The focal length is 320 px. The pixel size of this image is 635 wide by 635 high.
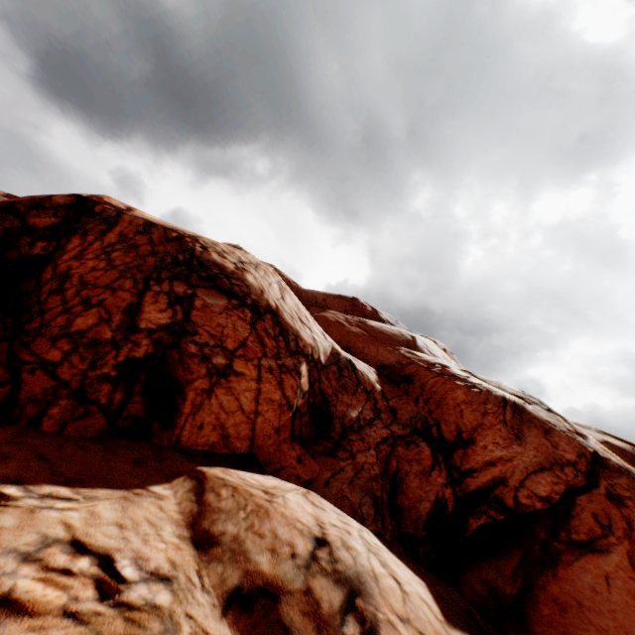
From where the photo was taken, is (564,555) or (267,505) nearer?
(267,505)

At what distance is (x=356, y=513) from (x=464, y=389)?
6.83m

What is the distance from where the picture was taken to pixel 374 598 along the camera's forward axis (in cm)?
499

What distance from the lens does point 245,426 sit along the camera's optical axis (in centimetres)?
859

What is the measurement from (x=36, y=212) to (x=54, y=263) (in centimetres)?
178

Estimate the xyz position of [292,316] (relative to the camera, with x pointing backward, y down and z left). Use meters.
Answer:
(-10.80, -0.05, 0.86)

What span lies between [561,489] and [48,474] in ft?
50.8

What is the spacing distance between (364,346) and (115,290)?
12.7 m

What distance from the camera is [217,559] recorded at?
4973 millimetres

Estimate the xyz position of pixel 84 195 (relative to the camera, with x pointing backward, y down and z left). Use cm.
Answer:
(-980, -375, 718)

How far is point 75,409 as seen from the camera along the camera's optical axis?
6.57 meters

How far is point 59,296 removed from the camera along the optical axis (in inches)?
308

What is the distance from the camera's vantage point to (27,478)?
192 inches

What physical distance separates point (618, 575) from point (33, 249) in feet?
69.8

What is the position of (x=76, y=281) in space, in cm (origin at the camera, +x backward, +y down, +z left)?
(-793, -90, 601)

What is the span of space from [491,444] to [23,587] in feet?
42.7

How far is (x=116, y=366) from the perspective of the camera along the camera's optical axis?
7090 millimetres

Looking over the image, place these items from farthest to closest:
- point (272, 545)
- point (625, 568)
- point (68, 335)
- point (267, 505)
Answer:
point (625, 568)
point (68, 335)
point (267, 505)
point (272, 545)

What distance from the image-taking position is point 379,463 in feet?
37.0

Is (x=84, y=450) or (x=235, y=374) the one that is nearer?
(x=84, y=450)

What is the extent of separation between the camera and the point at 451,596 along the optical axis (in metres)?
6.45

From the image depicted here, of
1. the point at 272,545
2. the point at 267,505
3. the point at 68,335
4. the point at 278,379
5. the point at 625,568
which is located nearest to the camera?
the point at 272,545
